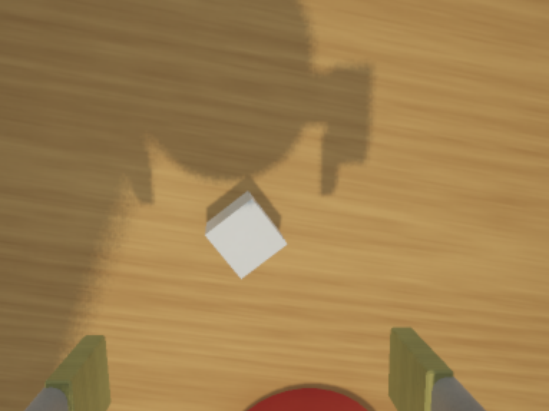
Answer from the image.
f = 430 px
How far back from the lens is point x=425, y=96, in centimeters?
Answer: Around 25cm
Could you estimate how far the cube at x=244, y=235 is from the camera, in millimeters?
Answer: Around 220mm
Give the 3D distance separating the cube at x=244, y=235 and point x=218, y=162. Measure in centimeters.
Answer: Around 5cm
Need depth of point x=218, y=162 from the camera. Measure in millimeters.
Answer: Around 242mm
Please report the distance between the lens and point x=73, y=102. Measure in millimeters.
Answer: Around 227mm
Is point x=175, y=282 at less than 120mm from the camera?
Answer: No
